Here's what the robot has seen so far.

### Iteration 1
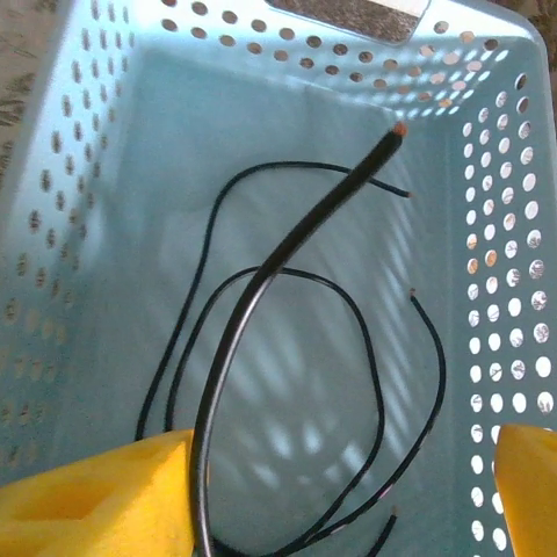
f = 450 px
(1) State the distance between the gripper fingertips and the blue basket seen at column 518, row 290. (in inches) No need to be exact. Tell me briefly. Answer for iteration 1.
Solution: Looks like 6 inches.

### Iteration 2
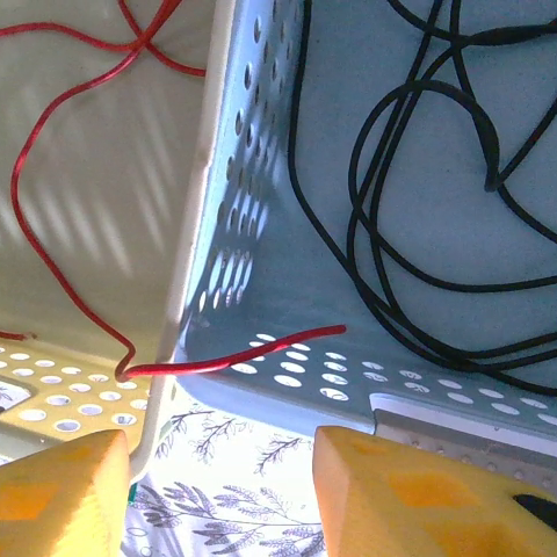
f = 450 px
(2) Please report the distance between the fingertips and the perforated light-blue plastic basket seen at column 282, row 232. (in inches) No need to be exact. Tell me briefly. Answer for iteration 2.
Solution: 5 inches away.
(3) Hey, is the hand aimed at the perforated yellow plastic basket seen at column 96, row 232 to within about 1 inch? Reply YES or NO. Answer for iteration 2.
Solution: NO
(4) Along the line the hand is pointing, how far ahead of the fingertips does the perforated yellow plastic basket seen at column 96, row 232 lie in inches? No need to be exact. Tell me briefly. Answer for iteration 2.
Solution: 6 inches along the approach axis.
